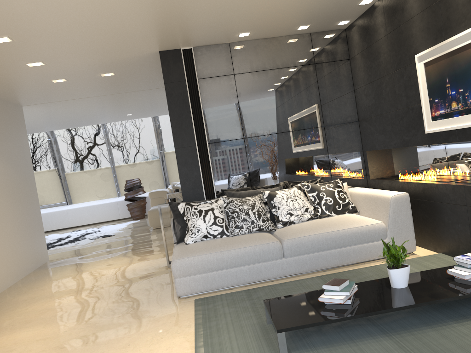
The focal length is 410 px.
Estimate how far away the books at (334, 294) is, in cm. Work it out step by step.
Opposite edges: (319, 301), (357, 288)
True size ≈ 29.2 cm
Size in the image = √((357 − 319)² + (301 − 288)²) = 40 px
Depth = focal length × true size ÷ size in the image = 410 × 29.2 ÷ 40 = 299.3 cm
